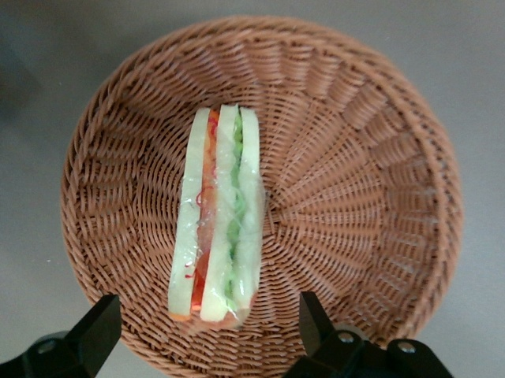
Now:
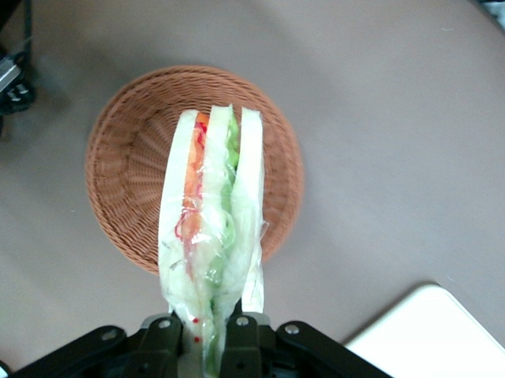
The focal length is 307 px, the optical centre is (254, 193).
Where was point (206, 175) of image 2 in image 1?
moved
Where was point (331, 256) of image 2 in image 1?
[468, 348]
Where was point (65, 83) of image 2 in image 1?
[31, 55]
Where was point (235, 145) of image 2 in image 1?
moved
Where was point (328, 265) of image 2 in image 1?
[461, 362]
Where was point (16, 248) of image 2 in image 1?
out of view
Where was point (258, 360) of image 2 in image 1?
on the gripper
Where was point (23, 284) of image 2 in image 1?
out of view
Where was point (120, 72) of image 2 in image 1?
[122, 36]
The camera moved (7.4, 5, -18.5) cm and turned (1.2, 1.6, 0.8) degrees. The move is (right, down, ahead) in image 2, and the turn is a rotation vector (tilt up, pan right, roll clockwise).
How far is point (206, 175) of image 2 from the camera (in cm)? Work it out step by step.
Match in image 1: it moved, so can't triangulate
Estimated depth ≈ 14.0 cm
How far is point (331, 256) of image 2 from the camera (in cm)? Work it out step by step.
Match in image 1: (468, 348)
Lens distortion: small
Without the rotation = (468, 348) rotated by (-1.2, -1.6, -0.8) degrees = (460, 350)
Shift in x = 460 − 331 = 129 px
Pixels from centre = 460 − 254 = 206 px
Depth = (focal length × move right − pixels from centre × move ahead) ÷ shift = (307 × 7.4 − 206 × (-18.5)) ÷ 129 = (2271.8 − (-3811)) ÷ 129 = 6082.8 ÷ 129 = 47.2 cm
